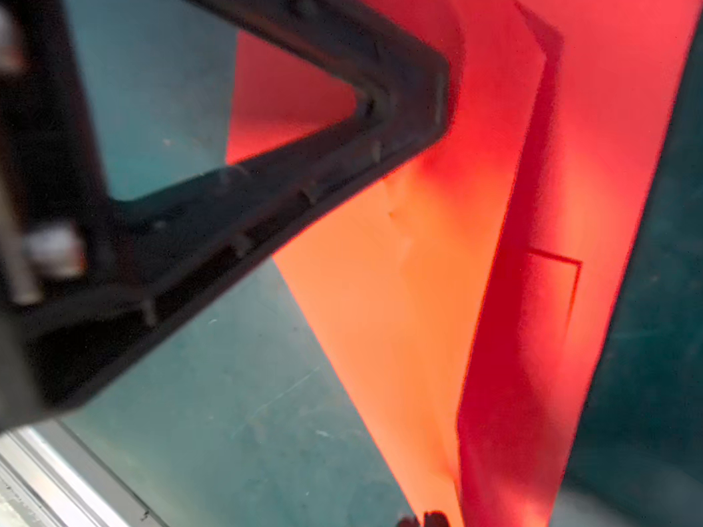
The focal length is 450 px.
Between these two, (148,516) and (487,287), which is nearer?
(487,287)

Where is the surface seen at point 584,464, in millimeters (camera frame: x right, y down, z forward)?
(53, 42, 92)

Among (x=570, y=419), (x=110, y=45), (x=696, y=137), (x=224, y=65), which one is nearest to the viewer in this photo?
(x=696, y=137)

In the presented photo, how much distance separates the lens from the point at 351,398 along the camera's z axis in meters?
0.125

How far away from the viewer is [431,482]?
0.116 meters

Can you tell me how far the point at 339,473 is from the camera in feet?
0.442

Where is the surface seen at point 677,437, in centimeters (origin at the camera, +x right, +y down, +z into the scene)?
(6.6, 3.3, 8.1)

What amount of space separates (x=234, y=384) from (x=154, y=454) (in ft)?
0.216

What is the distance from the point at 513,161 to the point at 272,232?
0.160 feet

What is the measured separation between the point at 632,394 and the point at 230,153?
11.4 cm

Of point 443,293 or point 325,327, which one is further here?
point 325,327

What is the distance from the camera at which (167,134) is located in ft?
0.464

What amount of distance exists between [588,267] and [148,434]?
17.5 centimetres

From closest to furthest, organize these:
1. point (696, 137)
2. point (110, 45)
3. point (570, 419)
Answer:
1. point (696, 137)
2. point (570, 419)
3. point (110, 45)

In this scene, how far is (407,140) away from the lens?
0.086 metres

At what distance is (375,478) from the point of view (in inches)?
5.03

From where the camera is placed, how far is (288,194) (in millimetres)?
74

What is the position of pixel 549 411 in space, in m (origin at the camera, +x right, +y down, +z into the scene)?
(0.045, 0.031, 0.094)

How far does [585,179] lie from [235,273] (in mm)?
65

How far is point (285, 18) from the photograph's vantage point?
67 mm

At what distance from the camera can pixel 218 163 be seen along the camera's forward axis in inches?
5.23

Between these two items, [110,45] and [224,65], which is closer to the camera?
[224,65]

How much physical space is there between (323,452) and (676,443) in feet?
0.309
